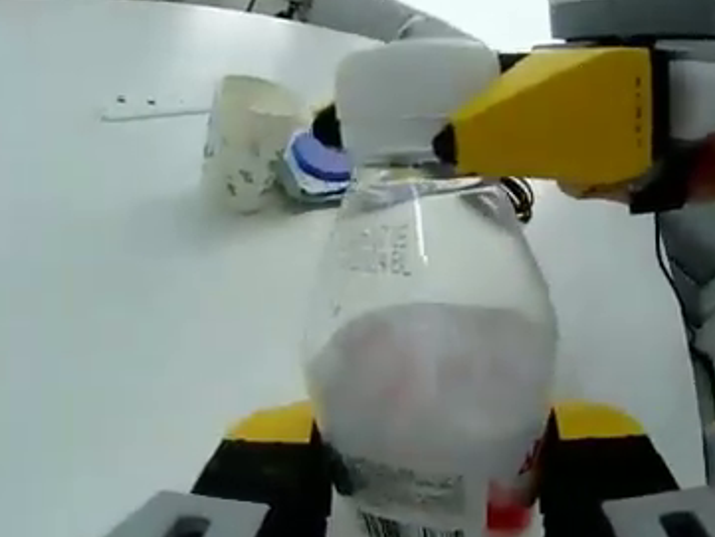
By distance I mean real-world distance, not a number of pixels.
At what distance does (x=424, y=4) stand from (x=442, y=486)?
2.908 meters

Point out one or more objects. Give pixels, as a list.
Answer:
- table (6, 264)
- clear bottle (432, 403)

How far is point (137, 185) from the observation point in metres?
0.265

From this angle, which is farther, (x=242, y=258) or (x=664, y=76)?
(x=242, y=258)

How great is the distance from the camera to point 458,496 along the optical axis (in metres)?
0.075

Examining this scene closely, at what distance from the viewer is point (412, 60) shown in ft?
0.216

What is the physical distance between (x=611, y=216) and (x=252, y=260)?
0.712 metres

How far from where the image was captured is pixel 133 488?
12.8 centimetres

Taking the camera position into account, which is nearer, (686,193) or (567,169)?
(567,169)

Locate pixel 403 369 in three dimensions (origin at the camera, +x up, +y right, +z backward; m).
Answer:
(-0.018, 0.007, -0.071)

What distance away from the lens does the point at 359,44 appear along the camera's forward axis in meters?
1.155

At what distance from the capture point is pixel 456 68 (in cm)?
6.4

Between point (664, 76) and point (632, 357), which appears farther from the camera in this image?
point (632, 357)

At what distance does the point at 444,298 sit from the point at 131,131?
13.63 inches

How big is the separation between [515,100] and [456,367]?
0.046 meters

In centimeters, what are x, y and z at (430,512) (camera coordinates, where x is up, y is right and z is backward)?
(-5.3, 1.3, -7.9)

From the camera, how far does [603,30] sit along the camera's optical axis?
12.6 cm

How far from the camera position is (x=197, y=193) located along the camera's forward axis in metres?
0.287
